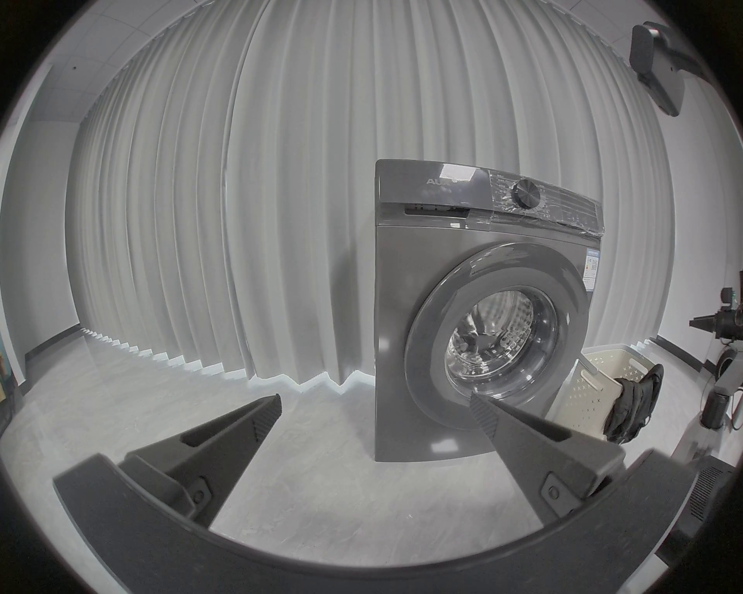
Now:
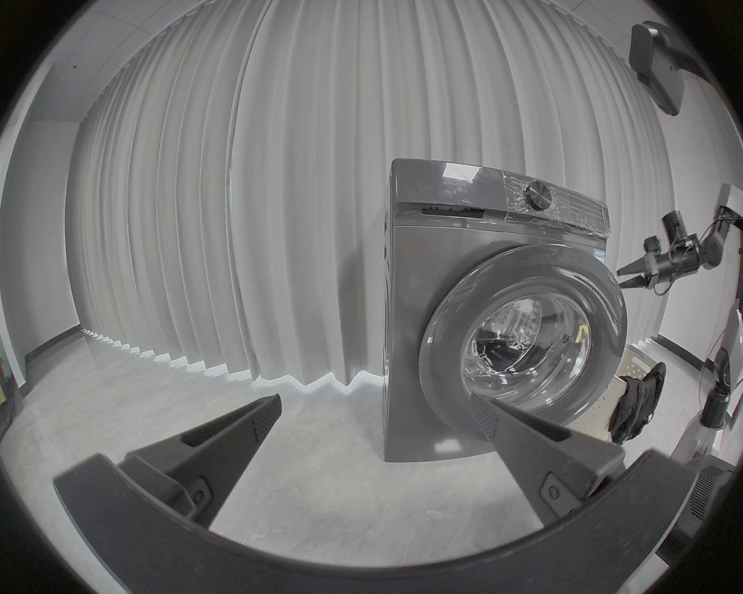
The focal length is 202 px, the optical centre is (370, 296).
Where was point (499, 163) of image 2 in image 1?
[492, 163]
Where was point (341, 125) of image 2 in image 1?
[334, 126]
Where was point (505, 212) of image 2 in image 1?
[491, 211]
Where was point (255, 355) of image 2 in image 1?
[251, 354]
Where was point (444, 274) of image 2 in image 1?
[429, 273]
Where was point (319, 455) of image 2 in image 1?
[311, 453]
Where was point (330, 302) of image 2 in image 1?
[323, 301]
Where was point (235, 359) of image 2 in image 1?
[231, 358]
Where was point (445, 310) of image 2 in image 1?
[429, 309]
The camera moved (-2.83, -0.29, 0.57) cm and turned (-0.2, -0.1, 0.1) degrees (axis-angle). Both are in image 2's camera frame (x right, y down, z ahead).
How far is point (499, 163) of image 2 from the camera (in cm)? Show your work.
Same point in image 1: (492, 163)
Lens distortion: too large to triangulate
Estimated depth ≈ 69.4 cm
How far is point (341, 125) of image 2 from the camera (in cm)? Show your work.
Same point in image 1: (334, 126)
Lens distortion: too large to triangulate
Estimated depth ≈ 63.6 cm
